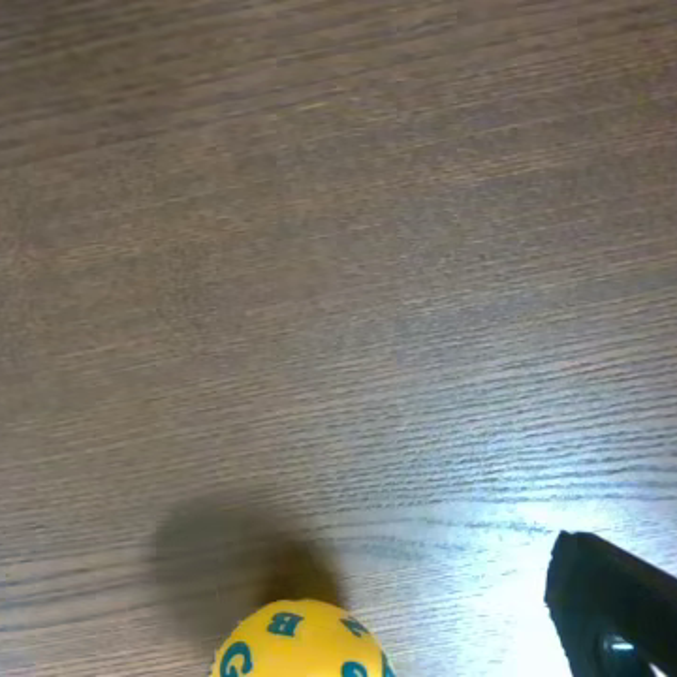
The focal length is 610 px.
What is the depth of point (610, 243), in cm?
21.3
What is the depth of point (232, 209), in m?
0.21
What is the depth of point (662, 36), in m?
0.20
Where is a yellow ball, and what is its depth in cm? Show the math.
Pixel: (299, 640)
Endpoints: (228, 638), (375, 638)
Apparent size = 375 - 228 = 147 px
Actual size: about 4.9 cm
Depth = focal length * actual size / apparent size = 610 * 4.9 / 147 = 20.3 cm
